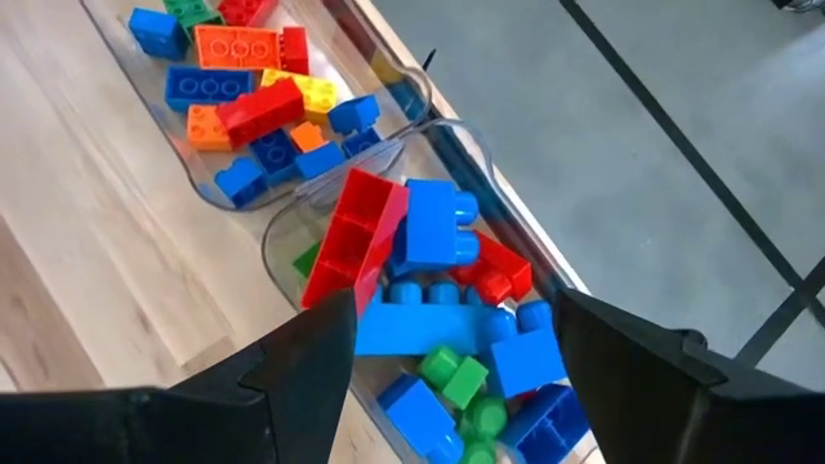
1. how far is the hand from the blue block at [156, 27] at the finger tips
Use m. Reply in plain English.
Approximately 0.37 m.
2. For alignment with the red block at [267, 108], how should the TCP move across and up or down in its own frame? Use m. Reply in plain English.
In the gripper's own frame, pointing the fingers straight at the red block at [267, 108] calls for a shift of 0.13 m left and 0.03 m up.
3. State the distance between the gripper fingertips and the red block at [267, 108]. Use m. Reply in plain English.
Close to 0.27 m.
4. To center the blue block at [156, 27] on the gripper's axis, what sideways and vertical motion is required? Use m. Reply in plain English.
It's 0.23 m left and 0.09 m up in the gripper's frame.
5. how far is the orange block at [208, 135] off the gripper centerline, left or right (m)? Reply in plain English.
Roughly 0.18 m left.
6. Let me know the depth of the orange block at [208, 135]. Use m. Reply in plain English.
Around 0.34 m.
